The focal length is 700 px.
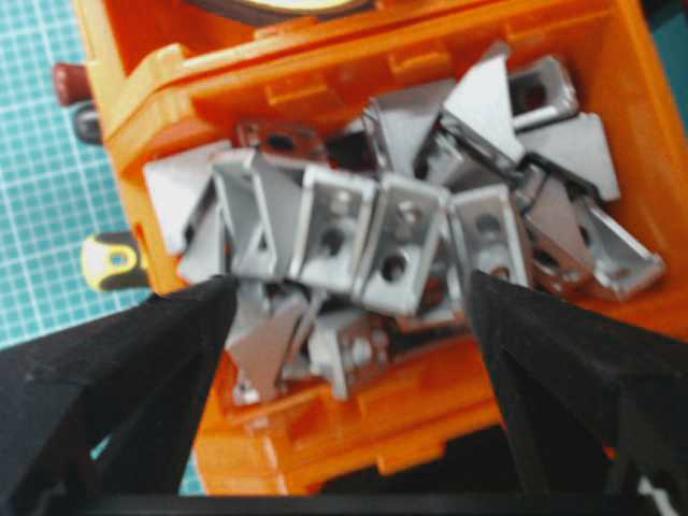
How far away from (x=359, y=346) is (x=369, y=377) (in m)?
0.010

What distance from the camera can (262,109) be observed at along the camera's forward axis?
0.214 m

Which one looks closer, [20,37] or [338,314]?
[338,314]

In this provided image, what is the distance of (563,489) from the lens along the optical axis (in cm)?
11.3

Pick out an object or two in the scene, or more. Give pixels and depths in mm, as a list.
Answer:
- container rack [162,97]: 197 mm
- corner brachets [376,238]: 205 mm

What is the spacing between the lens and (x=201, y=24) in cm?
27.2

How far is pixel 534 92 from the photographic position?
239 millimetres

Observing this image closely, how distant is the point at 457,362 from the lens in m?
0.215

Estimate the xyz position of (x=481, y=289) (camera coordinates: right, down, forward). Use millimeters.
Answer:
(29, 4, 143)

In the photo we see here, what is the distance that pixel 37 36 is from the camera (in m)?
0.464

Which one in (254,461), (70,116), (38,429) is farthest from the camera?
(70,116)

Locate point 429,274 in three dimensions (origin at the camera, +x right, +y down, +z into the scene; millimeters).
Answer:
(28, 2, 215)

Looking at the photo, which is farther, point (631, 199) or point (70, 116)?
point (70, 116)

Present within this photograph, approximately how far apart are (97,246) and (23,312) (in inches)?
7.60

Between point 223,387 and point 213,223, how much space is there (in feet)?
0.180

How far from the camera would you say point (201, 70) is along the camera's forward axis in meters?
0.195

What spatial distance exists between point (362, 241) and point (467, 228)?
4.2cm

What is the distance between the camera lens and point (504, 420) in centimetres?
13.2
